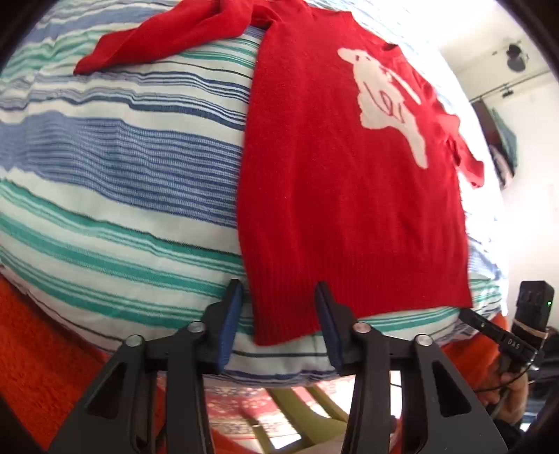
> Camera-to-point x=396, y=146 range? [inches] Roughly is fine. Don't use digits.
Seven inches
> What's the range from the camera to point x=307, y=100? [inches] Roughly is fine. Don't use digits.
Six inches
> depth of the puffy striped cushion at x=122, y=167
[inches] Roughly is fine. Don't use digits.
Four inches
